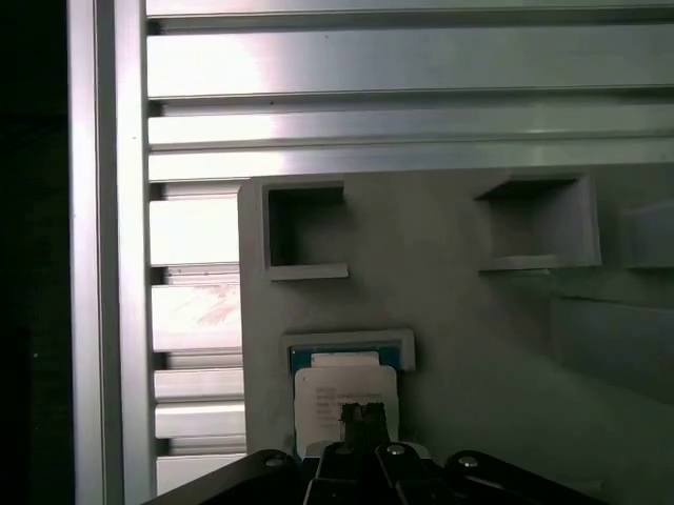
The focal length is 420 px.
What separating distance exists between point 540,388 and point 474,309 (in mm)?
48

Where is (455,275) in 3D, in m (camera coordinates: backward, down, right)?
(-0.191, 0.008, 0.055)

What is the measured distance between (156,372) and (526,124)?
0.213 meters

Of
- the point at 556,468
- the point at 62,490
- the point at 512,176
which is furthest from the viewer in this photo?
the point at 62,490

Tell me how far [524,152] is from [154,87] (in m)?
0.181

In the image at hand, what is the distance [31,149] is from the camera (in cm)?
98.8

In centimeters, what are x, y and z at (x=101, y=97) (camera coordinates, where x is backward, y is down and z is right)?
(-19.8, -7.7, -11.2)

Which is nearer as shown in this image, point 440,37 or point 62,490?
point 440,37

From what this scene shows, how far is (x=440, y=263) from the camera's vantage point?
0.191 m

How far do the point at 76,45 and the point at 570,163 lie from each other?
244 mm

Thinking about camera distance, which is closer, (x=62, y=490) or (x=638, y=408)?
(x=638, y=408)

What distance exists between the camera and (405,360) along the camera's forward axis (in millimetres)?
177

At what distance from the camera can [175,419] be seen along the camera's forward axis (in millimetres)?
194

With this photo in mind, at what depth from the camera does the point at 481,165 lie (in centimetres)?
20.0

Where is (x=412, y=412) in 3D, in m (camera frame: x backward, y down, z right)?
(-0.189, 0.070, 0.035)

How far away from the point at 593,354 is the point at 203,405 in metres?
0.170

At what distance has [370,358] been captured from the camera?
176 mm

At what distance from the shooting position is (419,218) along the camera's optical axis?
191 mm

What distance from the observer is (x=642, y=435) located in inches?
7.50

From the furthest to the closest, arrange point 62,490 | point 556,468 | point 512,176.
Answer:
point 62,490 → point 556,468 → point 512,176

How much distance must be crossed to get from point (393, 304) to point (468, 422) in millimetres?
64

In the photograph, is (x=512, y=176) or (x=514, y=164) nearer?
(x=512, y=176)

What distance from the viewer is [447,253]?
0.191 metres
